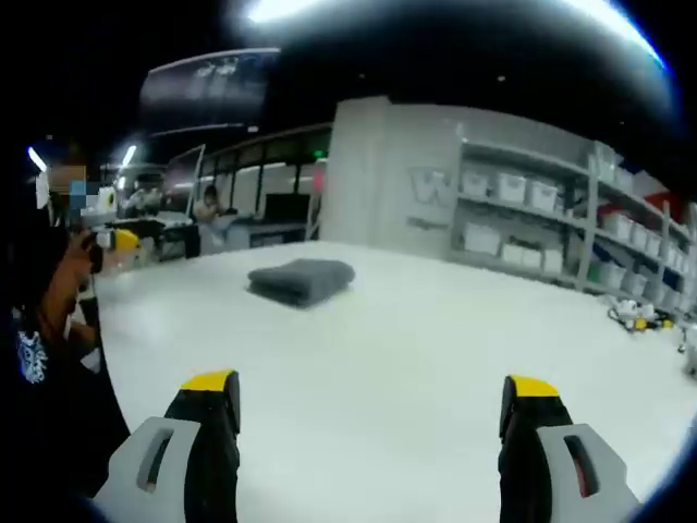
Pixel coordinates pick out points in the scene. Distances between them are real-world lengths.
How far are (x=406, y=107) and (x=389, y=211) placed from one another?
1.51 meters

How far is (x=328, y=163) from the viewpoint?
2.82m

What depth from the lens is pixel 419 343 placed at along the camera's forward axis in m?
0.33

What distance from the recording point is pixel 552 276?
68.95 inches

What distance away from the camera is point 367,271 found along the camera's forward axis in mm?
731

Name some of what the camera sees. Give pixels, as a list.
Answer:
- wall shelves (545, 218)

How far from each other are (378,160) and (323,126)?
62.42 inches

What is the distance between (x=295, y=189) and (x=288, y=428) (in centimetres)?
418.3

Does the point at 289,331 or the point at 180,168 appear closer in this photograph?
the point at 289,331

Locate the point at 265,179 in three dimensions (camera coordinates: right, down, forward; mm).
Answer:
(-1958, -1841, 4034)

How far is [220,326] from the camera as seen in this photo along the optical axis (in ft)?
0.96

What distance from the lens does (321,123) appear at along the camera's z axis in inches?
129.78

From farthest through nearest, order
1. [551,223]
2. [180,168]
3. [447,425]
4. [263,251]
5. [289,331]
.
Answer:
[551,223] > [263,251] > [180,168] > [289,331] > [447,425]

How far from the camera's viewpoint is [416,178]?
2639mm

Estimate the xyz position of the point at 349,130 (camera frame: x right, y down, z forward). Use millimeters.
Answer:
(-195, -1876, 2646)

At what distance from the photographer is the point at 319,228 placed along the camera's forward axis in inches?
118.67

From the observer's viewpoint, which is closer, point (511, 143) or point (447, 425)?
point (447, 425)

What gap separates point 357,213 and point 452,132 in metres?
1.62
